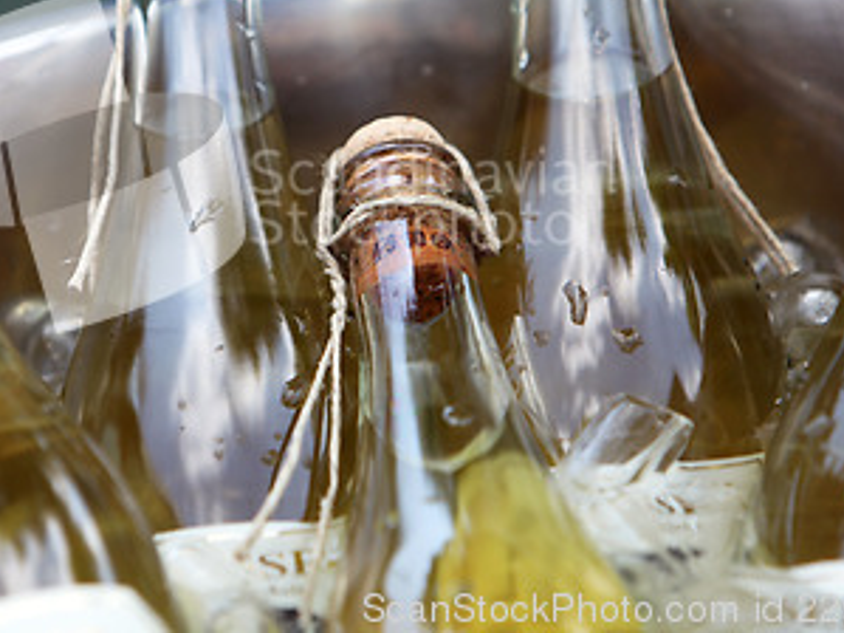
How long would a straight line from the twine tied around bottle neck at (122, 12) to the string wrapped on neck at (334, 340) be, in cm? 10.9
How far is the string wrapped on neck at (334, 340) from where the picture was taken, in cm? 46.8
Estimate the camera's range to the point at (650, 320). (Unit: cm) 53.9
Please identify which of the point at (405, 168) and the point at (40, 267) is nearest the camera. point at (405, 168)
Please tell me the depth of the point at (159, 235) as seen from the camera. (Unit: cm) 54.1
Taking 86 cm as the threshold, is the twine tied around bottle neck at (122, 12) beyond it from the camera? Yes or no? No.
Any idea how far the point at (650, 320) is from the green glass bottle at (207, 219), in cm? 11.2
